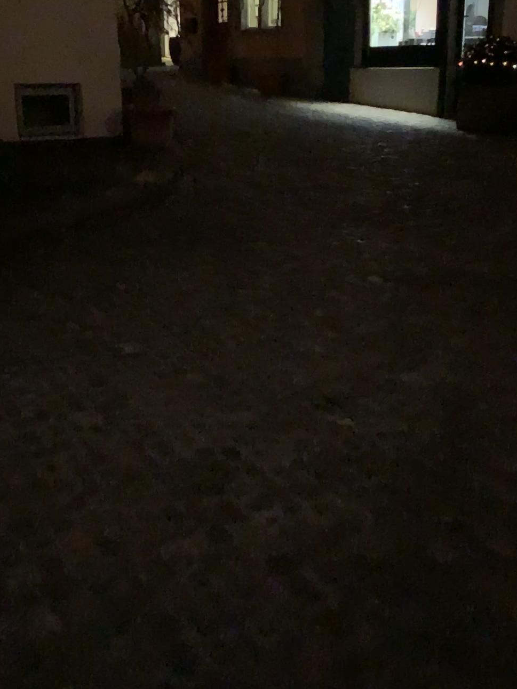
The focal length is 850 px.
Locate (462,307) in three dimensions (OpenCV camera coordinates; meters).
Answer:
(1.06, -0.19, 4.44)

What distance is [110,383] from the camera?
342 centimetres

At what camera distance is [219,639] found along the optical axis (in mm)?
2018

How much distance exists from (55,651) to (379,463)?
50.3 inches

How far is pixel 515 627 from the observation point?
209cm

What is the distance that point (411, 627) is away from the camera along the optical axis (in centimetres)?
208

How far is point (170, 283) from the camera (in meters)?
4.78

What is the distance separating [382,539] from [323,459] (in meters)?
0.48

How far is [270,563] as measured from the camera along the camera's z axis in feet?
7.59

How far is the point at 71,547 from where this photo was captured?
92.6 inches

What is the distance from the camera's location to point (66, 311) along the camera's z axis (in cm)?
426

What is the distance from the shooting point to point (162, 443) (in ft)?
9.68

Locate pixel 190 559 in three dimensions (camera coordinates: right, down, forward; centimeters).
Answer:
(-18, 58, 232)

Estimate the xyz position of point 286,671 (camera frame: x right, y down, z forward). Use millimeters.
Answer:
(63, 730, 1918)
